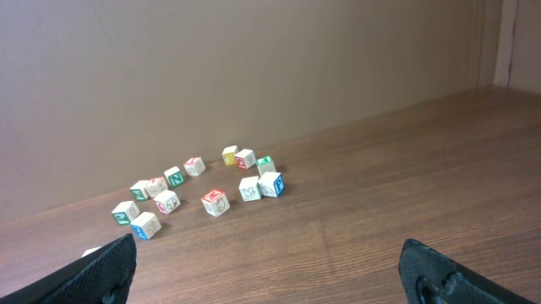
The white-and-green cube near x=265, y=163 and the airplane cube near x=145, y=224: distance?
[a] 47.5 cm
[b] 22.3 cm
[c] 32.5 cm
b
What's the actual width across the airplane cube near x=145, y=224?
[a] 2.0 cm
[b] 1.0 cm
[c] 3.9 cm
c
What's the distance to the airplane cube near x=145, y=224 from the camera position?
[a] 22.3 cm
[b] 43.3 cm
b
